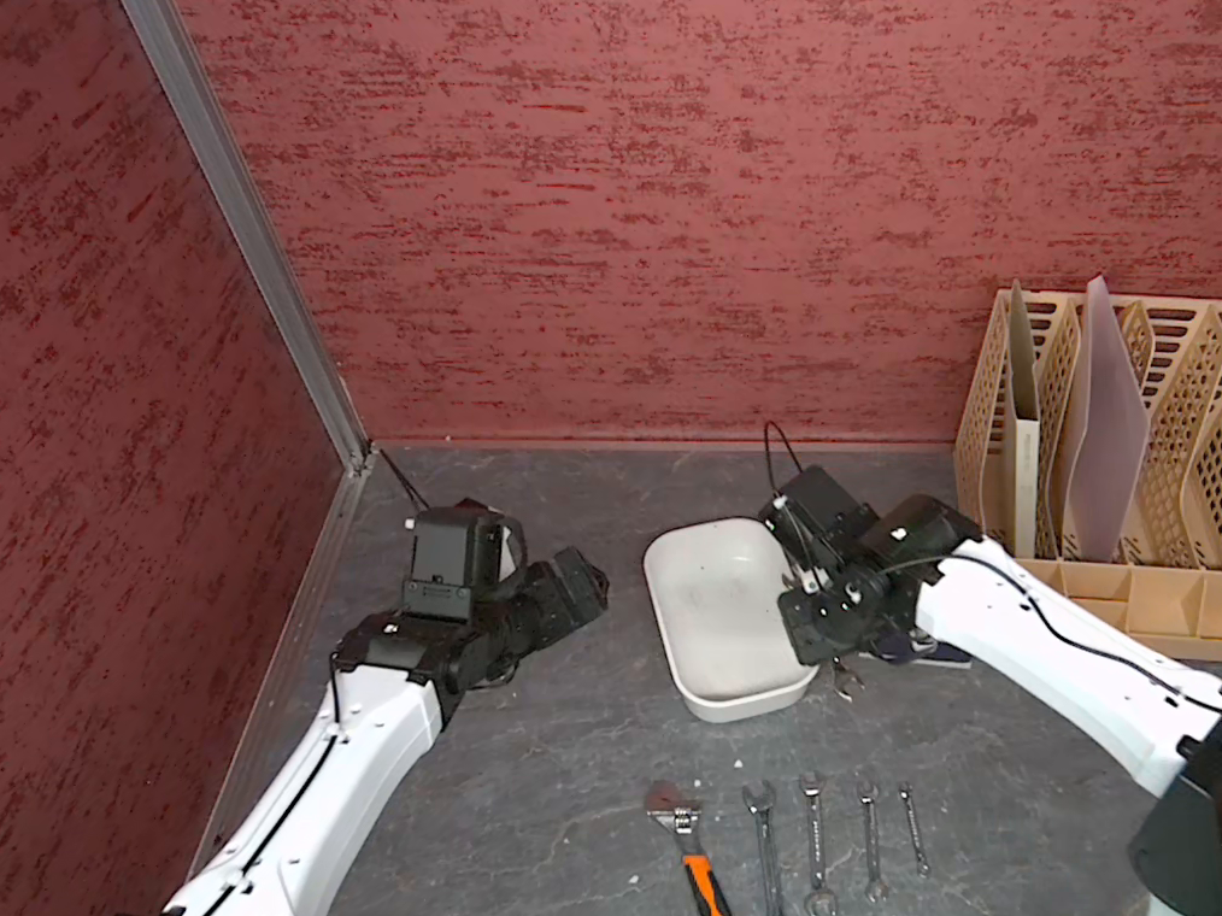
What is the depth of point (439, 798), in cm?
91.0
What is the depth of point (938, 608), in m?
0.555
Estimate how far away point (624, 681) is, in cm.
100.2
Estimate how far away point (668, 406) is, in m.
1.222
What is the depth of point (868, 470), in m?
1.210
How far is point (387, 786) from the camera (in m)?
0.528
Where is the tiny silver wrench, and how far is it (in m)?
(920, 858), 0.875 m
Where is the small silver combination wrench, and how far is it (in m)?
(870, 825), 0.894 m
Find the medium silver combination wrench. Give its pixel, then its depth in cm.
(821, 904), 84.2 cm
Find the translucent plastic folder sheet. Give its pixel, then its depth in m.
(1108, 461), 1.021 m
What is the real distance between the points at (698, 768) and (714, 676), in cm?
10.9
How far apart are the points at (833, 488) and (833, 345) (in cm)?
52.4
